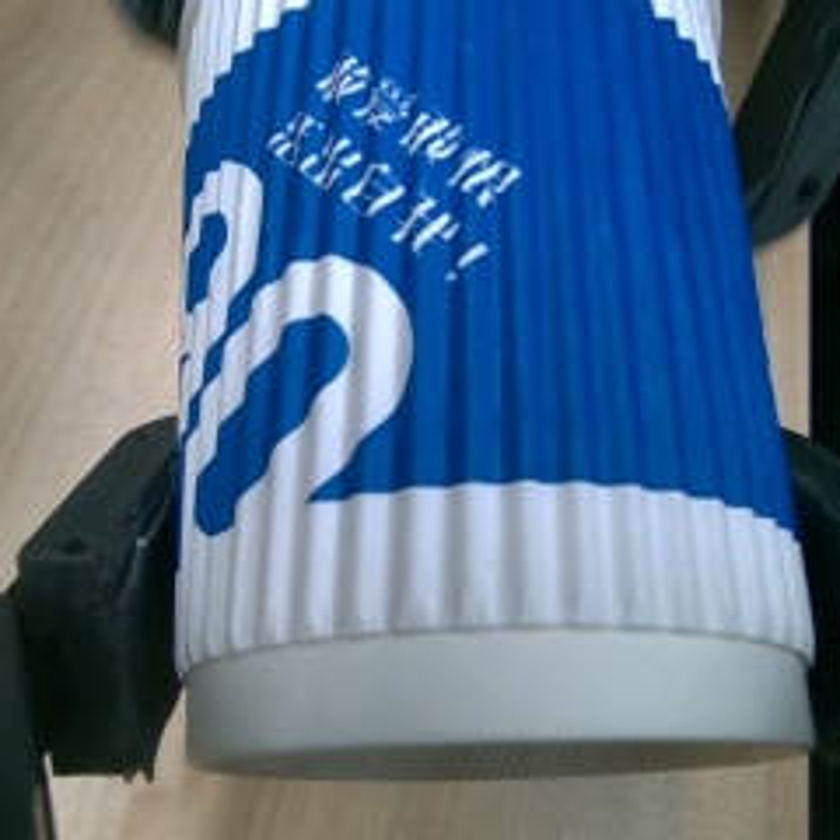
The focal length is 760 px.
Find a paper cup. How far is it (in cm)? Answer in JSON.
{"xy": [495, 593], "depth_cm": 5.4}
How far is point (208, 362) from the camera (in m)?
0.07
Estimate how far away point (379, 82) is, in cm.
6.6
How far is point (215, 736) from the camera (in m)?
0.06
